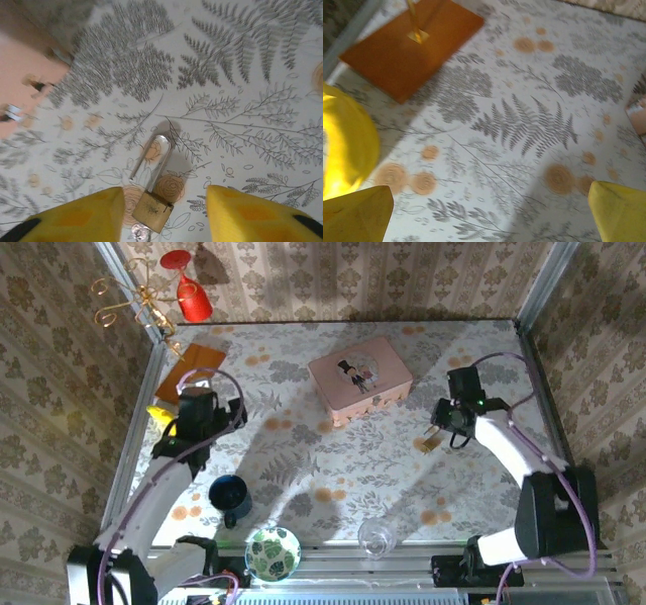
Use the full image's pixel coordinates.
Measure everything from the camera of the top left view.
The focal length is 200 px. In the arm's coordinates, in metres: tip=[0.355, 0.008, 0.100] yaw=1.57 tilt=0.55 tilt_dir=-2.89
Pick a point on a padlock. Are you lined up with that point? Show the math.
Padlock: pixel (152, 208)
Going straight down, the gripper lands at: (179, 168)
Gap right in the image ≈ -0.023 m
Gap up in the image ≈ -0.034 m
Image right, in the arm's axes = (cos(yaw), sin(yaw)) = (cos(1.57), sin(1.57)) = (0.001, 1.000)
Image up, in the arm's axes = (-sin(yaw), cos(yaw)) = (-1.000, 0.001)
Move = gap right * image right + gap up * image up = -0.023 * (0.001, 1.000) + (-0.034) * (-1.000, 0.001) = (0.034, -0.023) m
New position = tip + move = (0.355, 0.008) + (0.034, -0.023) = (0.389, -0.015) m
Length of the move = sqrt(0.034^2 + (-0.023)^2) = 0.041 m
Lined up (within 0.02 m)? 0.041 >= 0.02, so no
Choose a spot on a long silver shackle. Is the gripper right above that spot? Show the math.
Long silver shackle: pixel (167, 158)
Going straight down, the gripper lands at: (179, 168)
Gap right in the image ≈ -0.011 m
Gap up in the image ≈ 0.009 m
Image right, in the arm's axes = (cos(yaw), sin(yaw)) = (cos(1.57), sin(1.57)) = (0.001, 1.000)
Image up, in the arm's axes = (-sin(yaw), cos(yaw)) = (-1.000, 0.001)
Move = gap right * image right + gap up * image up = -0.011 * (0.001, 1.000) + 0.009 * (-1.000, 0.001) = (-0.009, -0.011) m
New position = tip + move = (0.355, 0.008) + (-0.009, -0.011) = (0.346, -0.003) m
Length of the move = sqrt((-0.009)^2 + (-0.011)^2) = 0.014 m
Lined up (within 0.02 m)? 0.014 < 0.02, so yes
